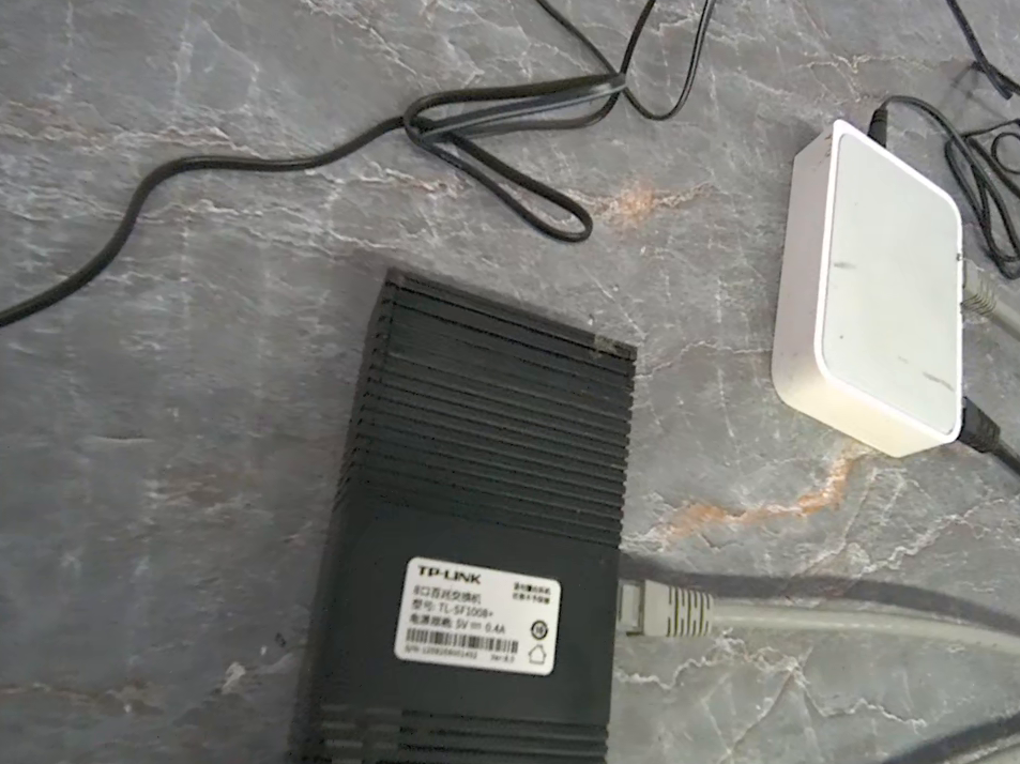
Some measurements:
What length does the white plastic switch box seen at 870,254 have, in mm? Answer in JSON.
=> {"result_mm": 110}
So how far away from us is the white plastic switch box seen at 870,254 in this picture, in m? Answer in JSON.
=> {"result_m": 0.259}
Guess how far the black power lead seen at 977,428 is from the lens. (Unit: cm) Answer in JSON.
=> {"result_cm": 27.8}
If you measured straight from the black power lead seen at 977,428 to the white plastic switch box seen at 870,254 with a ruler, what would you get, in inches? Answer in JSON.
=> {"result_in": 3.1}
